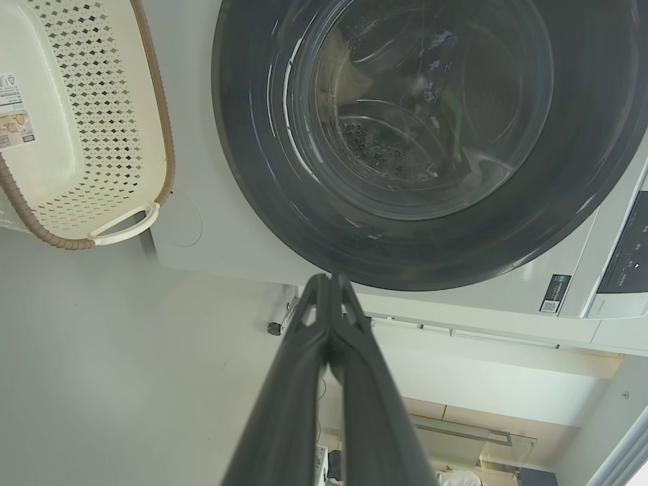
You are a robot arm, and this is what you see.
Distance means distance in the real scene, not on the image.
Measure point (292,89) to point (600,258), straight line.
My estimate is 0.437m.
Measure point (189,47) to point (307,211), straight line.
My estimate is 0.259m.
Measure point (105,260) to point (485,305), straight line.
My estimate is 0.611m.
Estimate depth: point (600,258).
Point (600,258) sits about 0.410m away.
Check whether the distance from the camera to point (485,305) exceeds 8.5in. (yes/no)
yes
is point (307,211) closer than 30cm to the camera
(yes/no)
no
